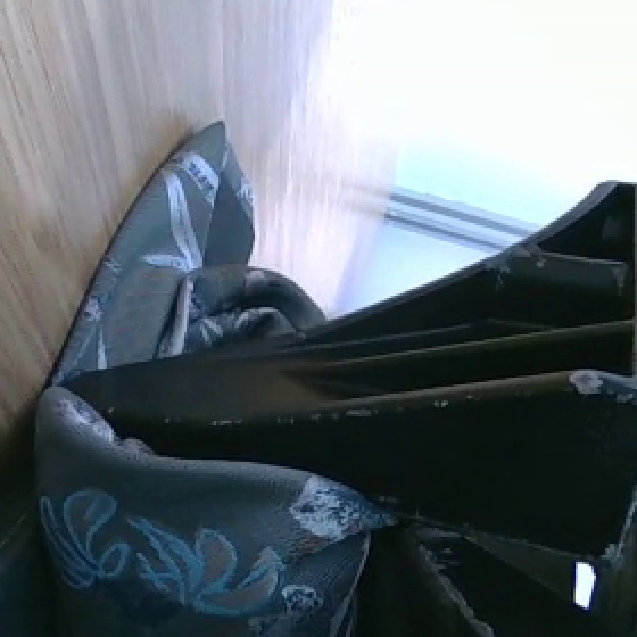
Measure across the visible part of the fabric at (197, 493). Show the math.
Physical span ≈ 3.4 cm
Edges: (42, 512), (324, 478)
Apparent span = √((324 − 42)² + (512 − 478)²) = 284 px
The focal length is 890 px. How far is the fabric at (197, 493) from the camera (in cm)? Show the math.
Depth = focal length × physical span ÷ apparent span = 890 × 3.4 ÷ 284 = 10.7 cm
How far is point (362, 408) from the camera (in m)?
0.104
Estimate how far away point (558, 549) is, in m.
0.101
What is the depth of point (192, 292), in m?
0.151
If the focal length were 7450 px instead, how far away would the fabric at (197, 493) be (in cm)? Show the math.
Depth = focal length × physical span ÷ apparent span = 7450 × 3.4 ÷ 284 = 89.2 cm
